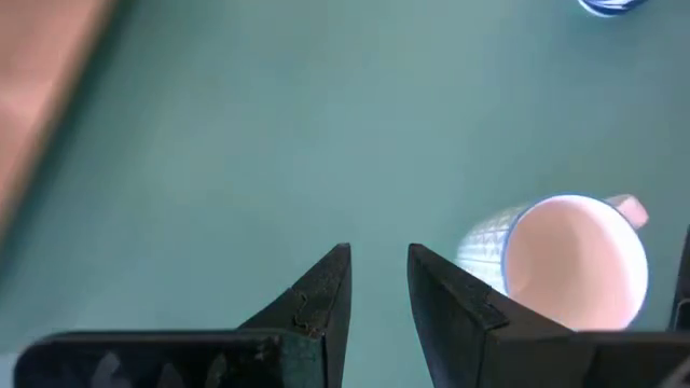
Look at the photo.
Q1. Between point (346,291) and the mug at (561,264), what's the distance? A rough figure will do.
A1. 241 mm

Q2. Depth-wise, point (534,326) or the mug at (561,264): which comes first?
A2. point (534,326)

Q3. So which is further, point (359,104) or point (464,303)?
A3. point (359,104)

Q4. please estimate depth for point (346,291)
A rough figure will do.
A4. 84 mm

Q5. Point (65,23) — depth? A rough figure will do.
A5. 251 mm

